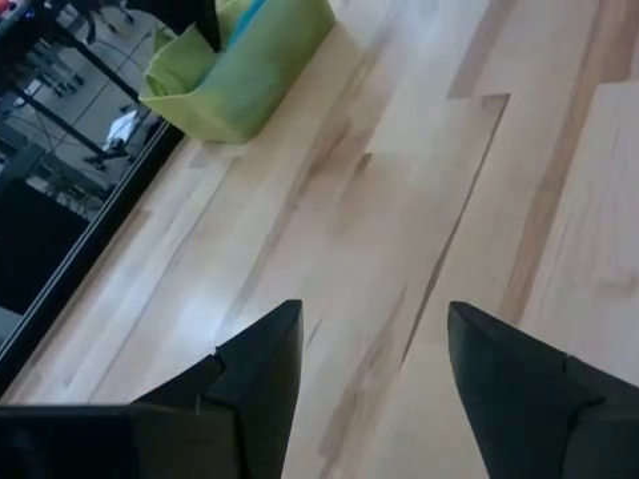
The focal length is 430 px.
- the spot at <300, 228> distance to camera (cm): 27.6
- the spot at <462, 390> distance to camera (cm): 9.4
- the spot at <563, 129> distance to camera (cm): 20.5
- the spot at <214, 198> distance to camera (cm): 35.8
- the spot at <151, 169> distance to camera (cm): 46.0
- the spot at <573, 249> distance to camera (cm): 17.2
